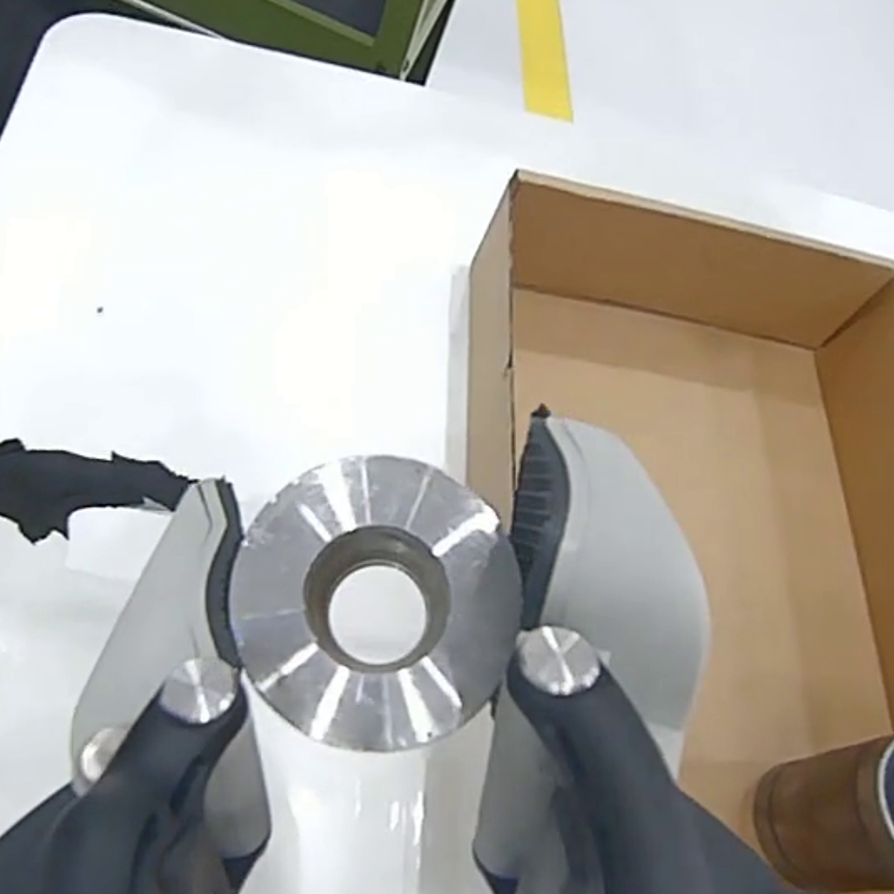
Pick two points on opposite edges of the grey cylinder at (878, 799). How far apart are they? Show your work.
Actual span: about 5.0 cm
Edge pixels: (876, 739), (882, 887)
Span in pixels = sqrt((882 - 876)^2 + (887 - 739)^2) = 148 px
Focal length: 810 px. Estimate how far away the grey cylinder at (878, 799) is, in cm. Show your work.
Distance from the camera = focal length * actual span / span in pixels = 810 * 5.0 / 148 = 27.4 cm
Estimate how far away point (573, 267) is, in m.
0.405
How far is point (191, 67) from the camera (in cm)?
43.7
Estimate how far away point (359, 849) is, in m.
0.285
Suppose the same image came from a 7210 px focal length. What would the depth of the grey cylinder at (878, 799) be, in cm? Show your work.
Distance from the camera = focal length * actual span / span in pixels = 7210 * 5.0 / 148 = 243.6 cm
